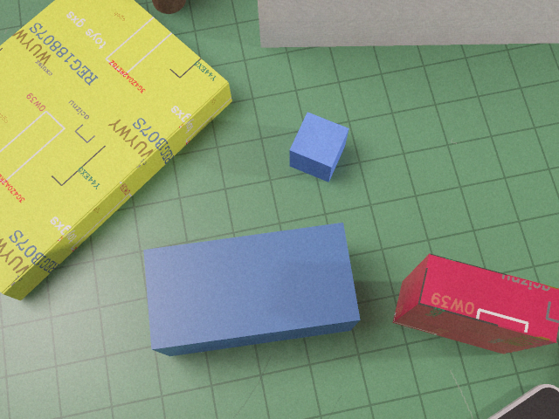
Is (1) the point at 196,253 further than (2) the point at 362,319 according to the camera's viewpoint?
No

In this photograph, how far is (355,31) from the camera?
451 mm

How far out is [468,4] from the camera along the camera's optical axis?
422mm

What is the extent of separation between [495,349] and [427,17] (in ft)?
0.73

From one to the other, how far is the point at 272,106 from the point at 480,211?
162mm

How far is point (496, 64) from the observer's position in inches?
18.28

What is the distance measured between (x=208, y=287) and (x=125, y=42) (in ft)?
0.62

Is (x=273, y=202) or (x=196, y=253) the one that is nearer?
(x=196, y=253)

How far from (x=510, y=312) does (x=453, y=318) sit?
1.14 inches

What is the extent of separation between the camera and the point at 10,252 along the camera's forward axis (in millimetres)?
399

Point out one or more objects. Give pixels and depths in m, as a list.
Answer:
- box (478,305): 0.330 m

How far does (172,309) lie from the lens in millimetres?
358

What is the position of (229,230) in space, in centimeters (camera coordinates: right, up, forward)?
(-3.4, -1.4, 43.1)

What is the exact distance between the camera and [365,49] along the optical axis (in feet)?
1.54

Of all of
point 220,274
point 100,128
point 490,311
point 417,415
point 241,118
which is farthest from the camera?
point 241,118

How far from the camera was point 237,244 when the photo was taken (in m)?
0.37

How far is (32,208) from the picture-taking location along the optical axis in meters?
0.41

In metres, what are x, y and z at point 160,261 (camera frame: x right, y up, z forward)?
(-0.068, -0.030, 0.366)
